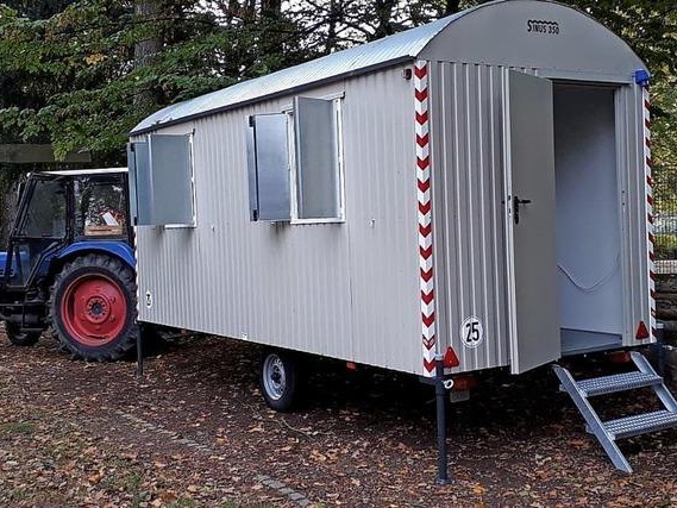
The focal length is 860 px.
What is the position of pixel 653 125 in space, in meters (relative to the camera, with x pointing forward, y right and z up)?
(13.69, 5.04, 2.05)

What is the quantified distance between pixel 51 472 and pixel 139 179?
4.04 meters

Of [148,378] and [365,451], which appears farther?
[148,378]

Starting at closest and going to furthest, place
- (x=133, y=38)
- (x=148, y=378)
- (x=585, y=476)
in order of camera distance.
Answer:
(x=585, y=476), (x=148, y=378), (x=133, y=38)

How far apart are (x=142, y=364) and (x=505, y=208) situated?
5.84 meters

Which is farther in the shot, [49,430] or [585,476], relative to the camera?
[49,430]

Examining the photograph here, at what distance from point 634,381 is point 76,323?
7347mm

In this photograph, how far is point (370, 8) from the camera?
41.6 feet

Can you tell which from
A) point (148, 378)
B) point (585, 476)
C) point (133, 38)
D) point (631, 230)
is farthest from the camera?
point (133, 38)

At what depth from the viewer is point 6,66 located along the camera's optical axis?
12.9 meters

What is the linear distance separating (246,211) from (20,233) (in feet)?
15.7

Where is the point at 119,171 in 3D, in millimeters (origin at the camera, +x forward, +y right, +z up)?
(10940, -2782, 1043)

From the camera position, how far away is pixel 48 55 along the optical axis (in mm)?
13510

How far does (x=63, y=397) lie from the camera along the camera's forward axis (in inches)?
353

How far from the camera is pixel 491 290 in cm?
599

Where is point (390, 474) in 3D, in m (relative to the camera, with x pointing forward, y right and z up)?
(6.06, 0.37, -1.55)

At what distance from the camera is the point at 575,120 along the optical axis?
738 cm

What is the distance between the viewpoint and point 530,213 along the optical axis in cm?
610

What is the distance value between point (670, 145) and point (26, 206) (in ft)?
46.0

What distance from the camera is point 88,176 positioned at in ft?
36.2

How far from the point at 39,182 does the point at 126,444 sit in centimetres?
528

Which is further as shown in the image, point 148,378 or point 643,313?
point 148,378

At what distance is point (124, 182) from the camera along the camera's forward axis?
36.0 ft
